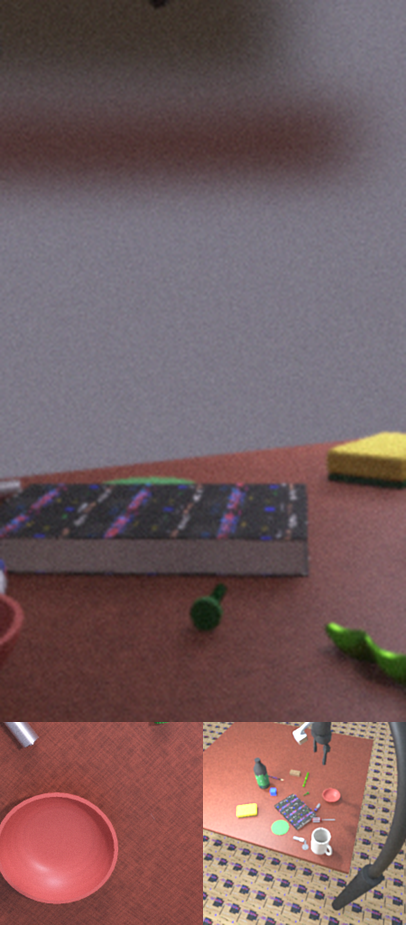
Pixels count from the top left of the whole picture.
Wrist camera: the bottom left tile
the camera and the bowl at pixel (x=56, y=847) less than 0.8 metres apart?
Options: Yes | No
Yes
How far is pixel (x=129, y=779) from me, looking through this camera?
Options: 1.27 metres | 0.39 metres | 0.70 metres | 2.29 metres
0.39 metres
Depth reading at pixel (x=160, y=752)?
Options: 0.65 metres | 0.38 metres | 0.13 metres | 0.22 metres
0.38 metres
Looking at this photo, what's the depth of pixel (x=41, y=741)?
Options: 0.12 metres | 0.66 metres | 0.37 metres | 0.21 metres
0.37 metres
